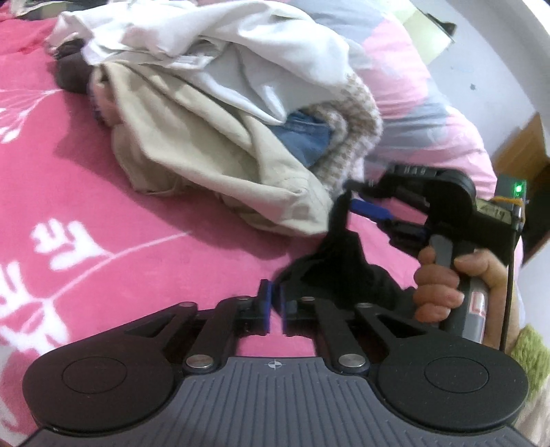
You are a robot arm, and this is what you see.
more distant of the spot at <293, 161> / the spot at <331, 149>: the spot at <331, 149>
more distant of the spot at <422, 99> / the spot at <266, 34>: the spot at <422, 99>
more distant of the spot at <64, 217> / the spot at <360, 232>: the spot at <360, 232>
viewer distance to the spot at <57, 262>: 0.100 metres
